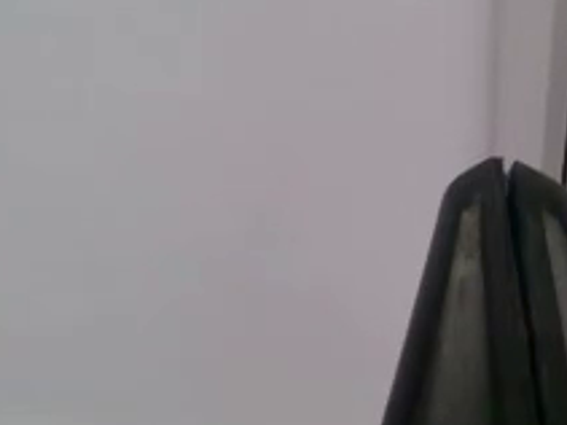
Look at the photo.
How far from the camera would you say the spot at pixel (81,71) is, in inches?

23.9 in

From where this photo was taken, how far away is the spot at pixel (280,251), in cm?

67.0 cm

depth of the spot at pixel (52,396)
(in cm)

79.1 cm

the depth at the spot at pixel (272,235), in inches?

26.1 in

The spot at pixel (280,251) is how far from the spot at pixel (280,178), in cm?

6.5 cm

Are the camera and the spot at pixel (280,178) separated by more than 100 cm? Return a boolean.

false

